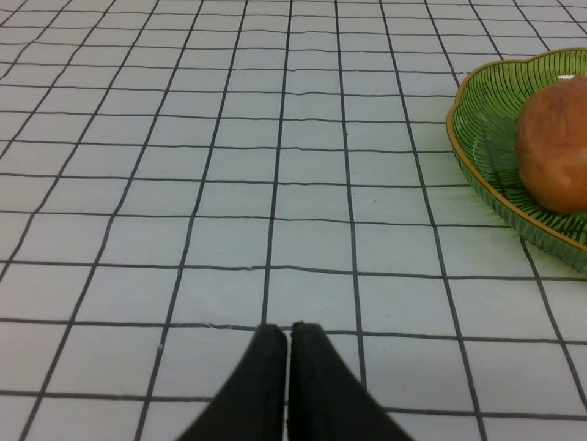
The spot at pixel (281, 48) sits 485 millimeters from the camera.
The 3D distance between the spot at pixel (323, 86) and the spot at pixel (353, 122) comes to 55 millimeters.
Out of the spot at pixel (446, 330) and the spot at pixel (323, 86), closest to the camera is the spot at pixel (446, 330).
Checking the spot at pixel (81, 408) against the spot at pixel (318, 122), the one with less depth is the spot at pixel (81, 408).
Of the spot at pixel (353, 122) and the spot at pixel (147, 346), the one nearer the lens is the spot at pixel (147, 346).
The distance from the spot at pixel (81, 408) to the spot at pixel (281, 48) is 351 millimeters.
